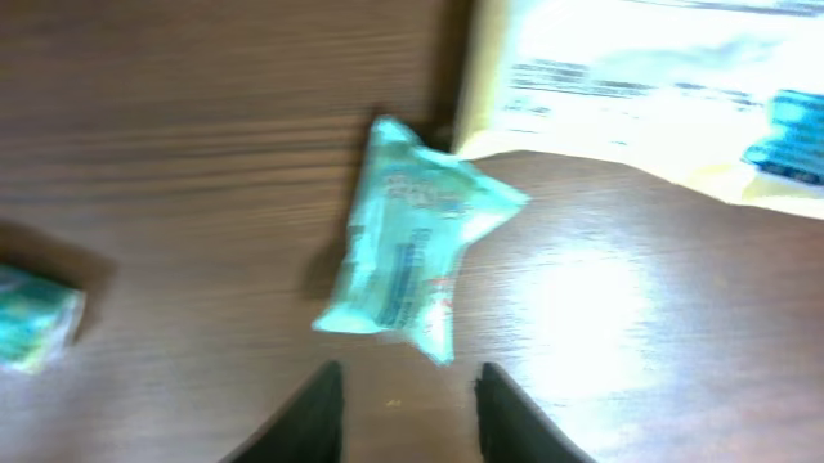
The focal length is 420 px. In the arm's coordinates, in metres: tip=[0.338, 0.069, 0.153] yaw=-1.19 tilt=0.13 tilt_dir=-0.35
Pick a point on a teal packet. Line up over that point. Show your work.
Teal packet: pixel (407, 178)
Spot straight below the gripper: (388, 215)
Gap right in the picture ≈ 0.011 m
Gap up in the picture ≈ 0.018 m
Picture right, in the arm's axes = (cos(yaw), sin(yaw)) = (cos(-1.19), sin(-1.19)) = (0.372, -0.928)
Picture up, in the arm's axes = (-sin(yaw), cos(yaw)) = (0.928, 0.372)
Move = gap right * picture right + gap up * picture up = 0.011 * (0.372, -0.928) + 0.018 * (0.928, 0.372) = (0.021, -0.004) m
Target = tip + move = (0.338, 0.069) + (0.021, -0.004) = (0.359, 0.065) m
Length of the move = sqrt(0.021^2 + (-0.004)^2) = 0.021 m
Already lined up (within 0.02 m)? 0.021 >= 0.02, so no
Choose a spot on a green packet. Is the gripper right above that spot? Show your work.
Green packet: pixel (41, 306)
Spot straight below the gripper: (388, 215)
Gap right in the picture ≈ -0.194 m
Gap up in the picture ≈ -0.054 m
Picture right, in the arm's axes = (cos(yaw), sin(yaw)) = (cos(-1.19), sin(-1.19)) = (0.372, -0.928)
Picture up, in the arm's axes = (-sin(yaw), cos(yaw)) = (0.928, 0.372)
Move = gap right * picture right + gap up * picture up = -0.194 * (0.372, -0.928) + (-0.054) * (0.928, 0.372) = (-0.122, 0.160) m
Target = tip + move = (0.338, 0.069) + (-0.122, 0.160) = (0.216, 0.229) m
Length of the move = sqrt((-0.122)^2 + 0.160^2) = 0.201 m
Lined up (within 0.02 m)? 0.201 >= 0.02, so no
